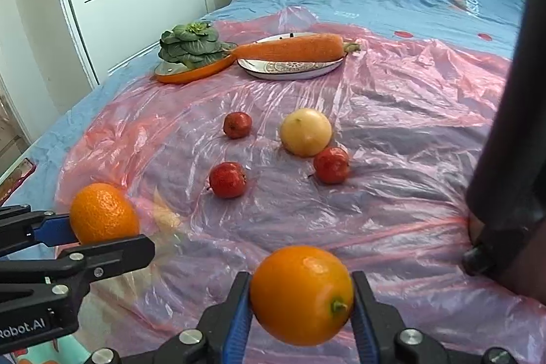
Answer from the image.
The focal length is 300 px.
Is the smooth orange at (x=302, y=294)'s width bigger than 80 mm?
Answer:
No.
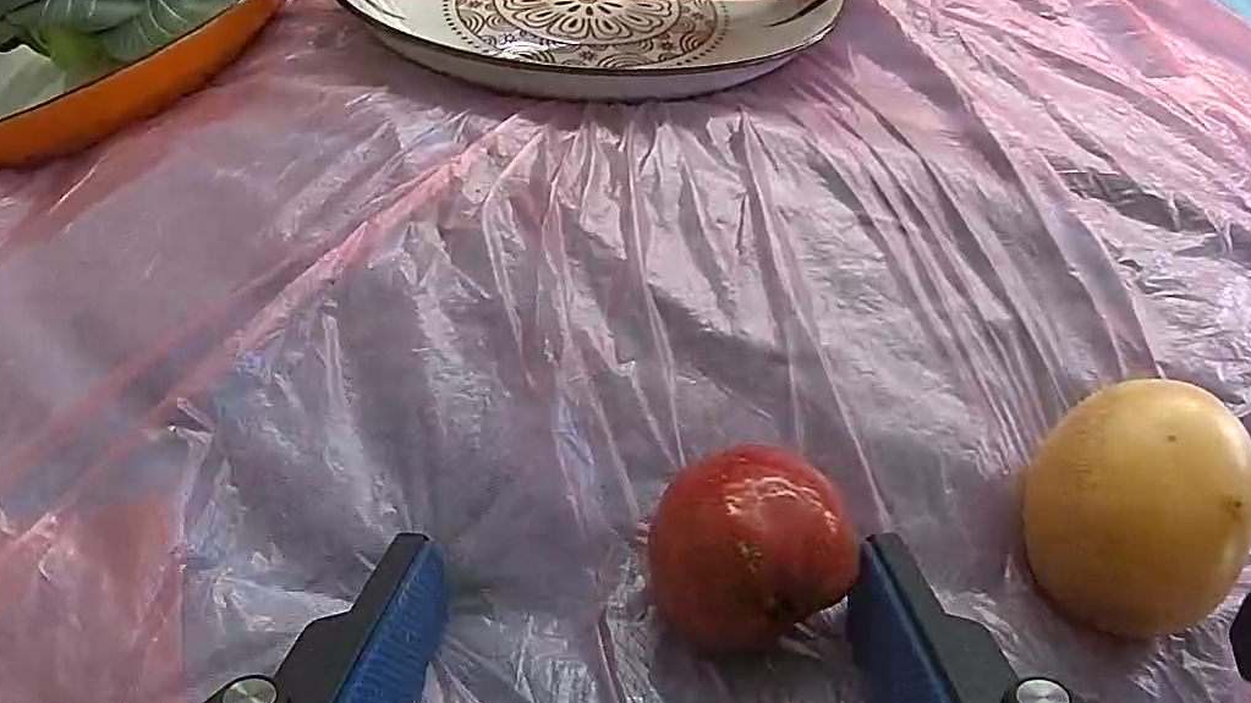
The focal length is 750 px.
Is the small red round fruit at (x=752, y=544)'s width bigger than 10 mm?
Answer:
Yes.
